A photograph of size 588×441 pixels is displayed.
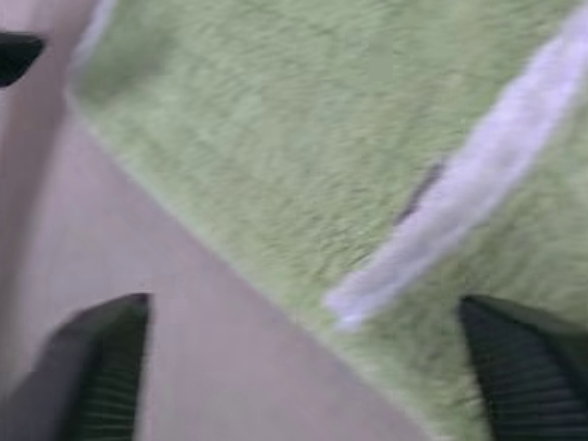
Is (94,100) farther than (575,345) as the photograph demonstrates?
Yes

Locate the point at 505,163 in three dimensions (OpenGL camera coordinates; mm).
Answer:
(41, 11, -119)

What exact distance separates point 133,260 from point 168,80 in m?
0.063

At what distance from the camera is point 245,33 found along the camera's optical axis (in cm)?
18.3

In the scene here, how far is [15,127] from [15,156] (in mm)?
17

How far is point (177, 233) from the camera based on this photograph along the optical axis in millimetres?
181

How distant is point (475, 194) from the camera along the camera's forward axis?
0.121 m

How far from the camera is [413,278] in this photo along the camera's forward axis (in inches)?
4.89

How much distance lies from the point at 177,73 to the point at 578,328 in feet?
0.511

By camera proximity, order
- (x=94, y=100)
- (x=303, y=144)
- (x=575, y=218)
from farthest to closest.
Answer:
(x=94, y=100), (x=303, y=144), (x=575, y=218)

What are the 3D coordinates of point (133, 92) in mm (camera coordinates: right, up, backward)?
(-59, 47, -216)

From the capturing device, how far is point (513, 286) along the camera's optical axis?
0.372ft

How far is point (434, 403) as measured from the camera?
4.56 inches

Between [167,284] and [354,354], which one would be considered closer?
[354,354]

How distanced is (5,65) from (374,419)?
0.171 m

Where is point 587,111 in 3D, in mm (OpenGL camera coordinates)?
(53, 20, -113)

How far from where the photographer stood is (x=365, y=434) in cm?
12.3

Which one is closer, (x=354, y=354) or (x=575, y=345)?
(x=575, y=345)

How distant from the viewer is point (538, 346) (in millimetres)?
78

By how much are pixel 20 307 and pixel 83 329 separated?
18.1 centimetres

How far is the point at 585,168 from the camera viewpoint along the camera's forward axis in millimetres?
111

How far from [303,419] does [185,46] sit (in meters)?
0.131

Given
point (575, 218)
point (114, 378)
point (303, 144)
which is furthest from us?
point (303, 144)
